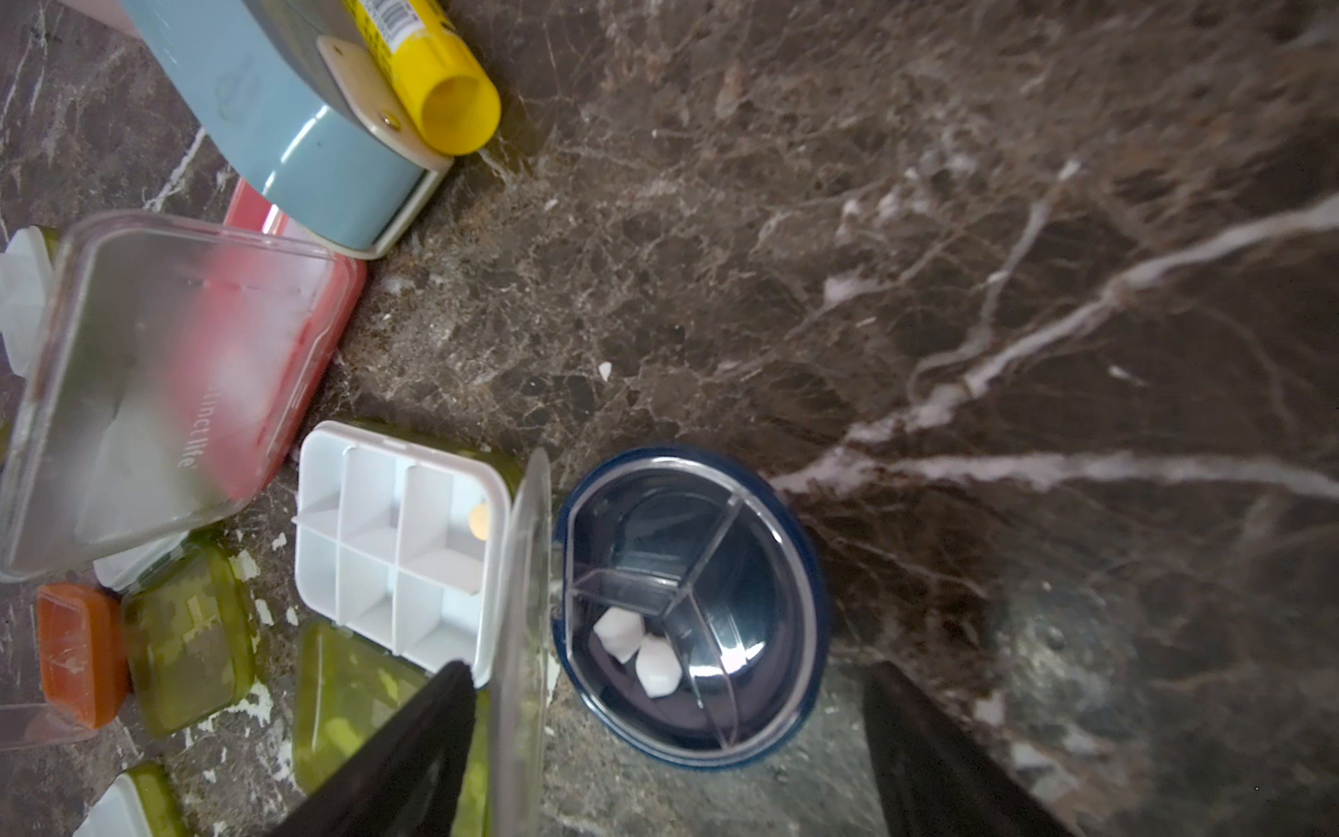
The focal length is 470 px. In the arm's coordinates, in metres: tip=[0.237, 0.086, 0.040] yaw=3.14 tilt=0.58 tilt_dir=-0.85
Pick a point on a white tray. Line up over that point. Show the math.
White tray: pixel (397, 570)
Spot straight below the gripper: (698, 644)
Offset right in the picture ≈ -0.096 m
Offset up in the picture ≈ 0.006 m
Picture right, in the arm's axes = (cos(yaw), sin(yaw)) = (cos(3.14), sin(3.14)) = (-1.000, 0.002)
Picture up, in the arm's axes = (-sin(yaw), cos(yaw)) = (-0.002, -1.000)
Move = offset right * picture right + offset up * picture up = -0.096 * (-1.000, 0.002) + 0.006 * (-0.002, -1.000) = (0.096, -0.006) m
New position = tip + move = (0.237, 0.086) + (0.096, -0.006) = (0.333, 0.080) m
Distance to move = sqrt(0.096^2 + (-0.006)^2) = 0.096 m
Lined up to begin with (within 0.02 m)? 0.096 >= 0.02, so no
